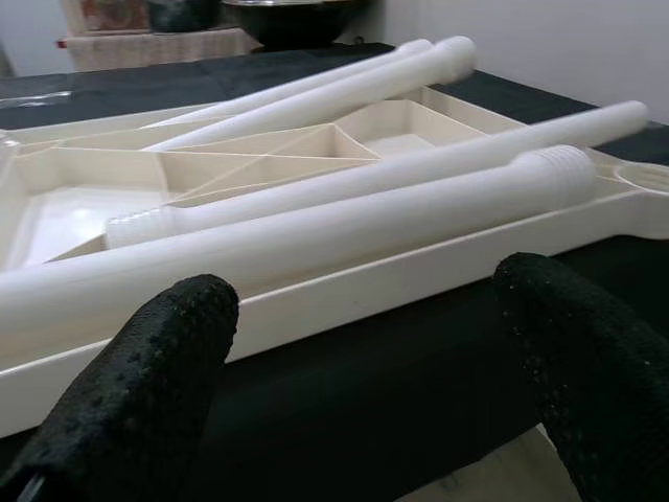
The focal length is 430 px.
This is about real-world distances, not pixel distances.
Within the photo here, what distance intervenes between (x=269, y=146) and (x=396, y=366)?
0.258 metres

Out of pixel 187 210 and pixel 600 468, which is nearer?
pixel 600 468

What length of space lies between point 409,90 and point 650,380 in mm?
450

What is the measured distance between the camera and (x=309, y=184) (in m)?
0.251

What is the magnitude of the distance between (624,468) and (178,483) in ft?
0.226

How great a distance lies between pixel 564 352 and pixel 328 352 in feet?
0.480

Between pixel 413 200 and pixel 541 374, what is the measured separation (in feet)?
0.495

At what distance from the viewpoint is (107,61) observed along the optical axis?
1.223 m

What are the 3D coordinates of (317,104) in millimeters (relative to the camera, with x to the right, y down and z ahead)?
(-21, -146, 426)

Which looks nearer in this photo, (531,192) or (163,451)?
(163,451)

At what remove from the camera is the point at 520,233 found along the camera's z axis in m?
0.239

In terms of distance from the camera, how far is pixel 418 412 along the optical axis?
8.73 inches

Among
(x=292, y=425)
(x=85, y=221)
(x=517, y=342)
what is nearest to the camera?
(x=517, y=342)

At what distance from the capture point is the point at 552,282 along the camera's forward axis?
8.2 centimetres

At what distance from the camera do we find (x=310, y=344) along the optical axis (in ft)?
0.698

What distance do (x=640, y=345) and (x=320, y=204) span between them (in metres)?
0.193

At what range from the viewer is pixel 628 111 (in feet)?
1.076

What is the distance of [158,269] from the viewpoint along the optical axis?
7.36 inches

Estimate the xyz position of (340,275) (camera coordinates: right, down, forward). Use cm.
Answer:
(0.1, 1.2, 20.3)

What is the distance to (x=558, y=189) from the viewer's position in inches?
9.82

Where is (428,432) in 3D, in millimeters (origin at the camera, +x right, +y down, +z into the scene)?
(48, 98, 230)

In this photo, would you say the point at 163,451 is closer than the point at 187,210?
Yes

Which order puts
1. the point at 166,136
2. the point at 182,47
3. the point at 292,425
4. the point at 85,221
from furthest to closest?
the point at 182,47 > the point at 166,136 > the point at 85,221 > the point at 292,425
